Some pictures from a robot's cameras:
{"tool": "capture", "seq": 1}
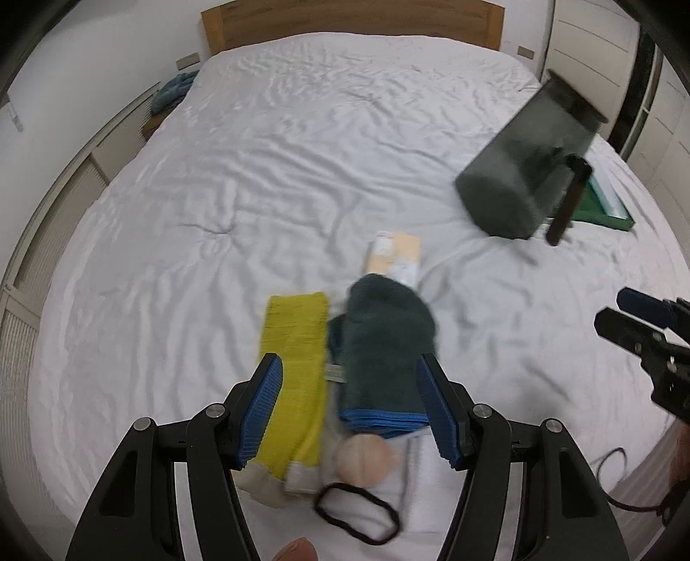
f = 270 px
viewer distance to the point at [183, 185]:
37 cm
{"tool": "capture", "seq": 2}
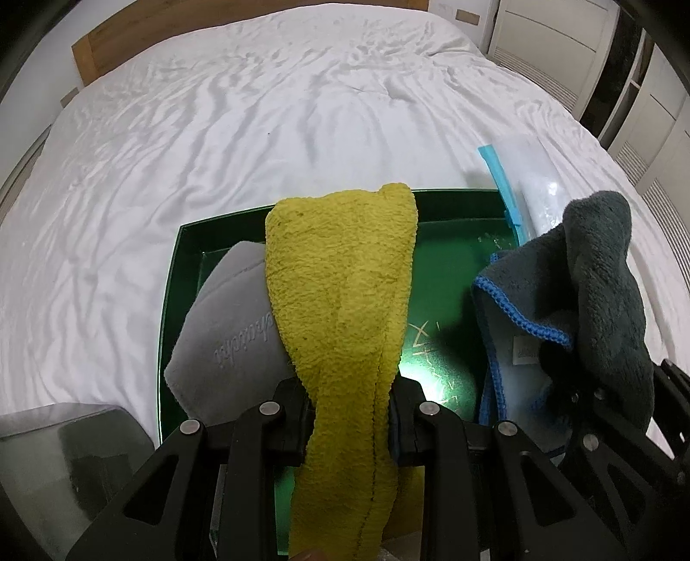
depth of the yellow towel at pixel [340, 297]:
9 cm
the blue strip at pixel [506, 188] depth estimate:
15 cm
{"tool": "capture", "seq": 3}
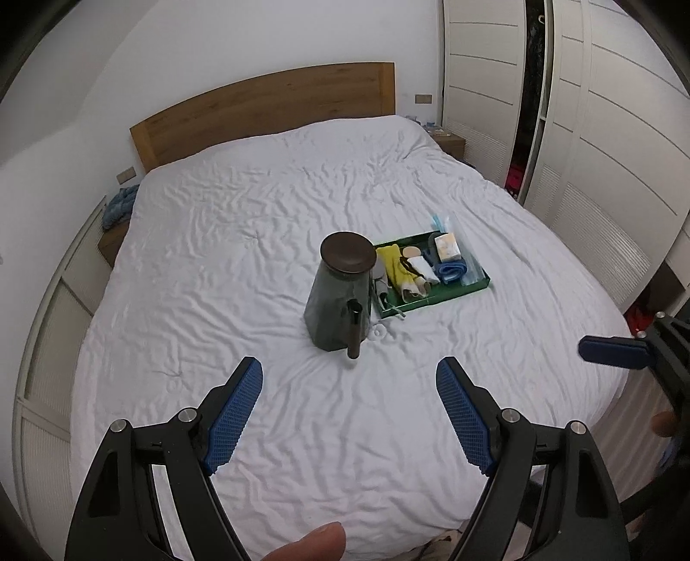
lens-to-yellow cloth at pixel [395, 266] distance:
63 cm
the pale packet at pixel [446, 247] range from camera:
62 cm
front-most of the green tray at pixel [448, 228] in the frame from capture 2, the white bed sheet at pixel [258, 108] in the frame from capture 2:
the green tray
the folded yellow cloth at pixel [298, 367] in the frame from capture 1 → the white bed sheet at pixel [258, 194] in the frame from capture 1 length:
26 cm
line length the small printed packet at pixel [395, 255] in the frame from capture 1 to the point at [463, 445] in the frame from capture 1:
22 cm
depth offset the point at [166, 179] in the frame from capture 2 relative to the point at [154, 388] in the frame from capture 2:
6 cm
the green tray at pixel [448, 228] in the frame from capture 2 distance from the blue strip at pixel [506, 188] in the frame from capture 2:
5 cm
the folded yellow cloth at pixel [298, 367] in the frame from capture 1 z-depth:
21 cm
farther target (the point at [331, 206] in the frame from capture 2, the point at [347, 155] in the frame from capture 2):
the point at [347, 155] in the frame from capture 2
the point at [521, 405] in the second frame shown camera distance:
9 cm
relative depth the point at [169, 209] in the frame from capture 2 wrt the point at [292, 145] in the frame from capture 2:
-3 cm
